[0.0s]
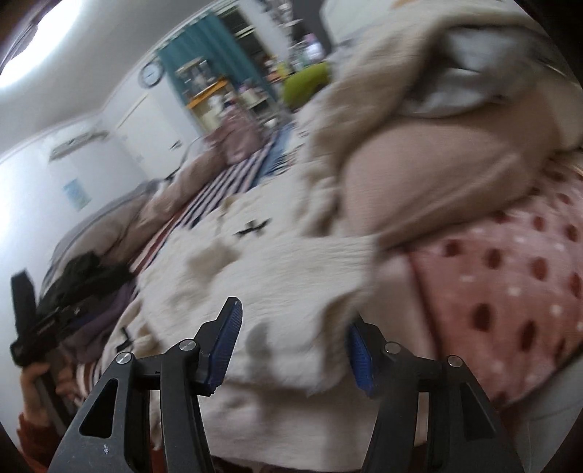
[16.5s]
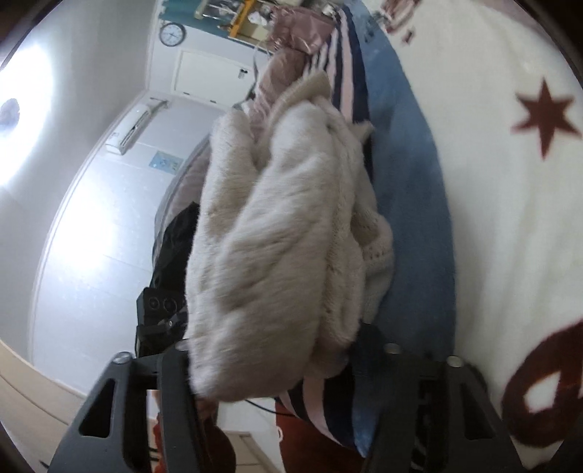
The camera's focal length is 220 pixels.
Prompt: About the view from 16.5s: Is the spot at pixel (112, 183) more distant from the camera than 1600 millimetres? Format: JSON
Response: {"result": true}

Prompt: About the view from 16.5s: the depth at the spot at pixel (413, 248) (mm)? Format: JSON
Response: {"result_mm": 119}

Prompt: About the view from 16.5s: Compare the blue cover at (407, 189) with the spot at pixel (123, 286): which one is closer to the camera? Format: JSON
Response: {"result": "blue cover at (407, 189)"}

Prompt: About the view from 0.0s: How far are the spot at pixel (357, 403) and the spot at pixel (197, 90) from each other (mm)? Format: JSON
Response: {"result_mm": 3397}

